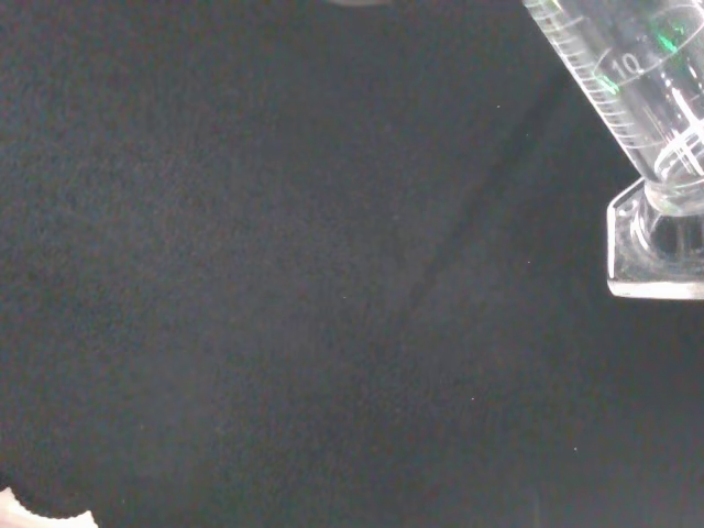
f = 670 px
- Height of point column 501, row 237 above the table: 0.0 in
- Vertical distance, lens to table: 11.1 in
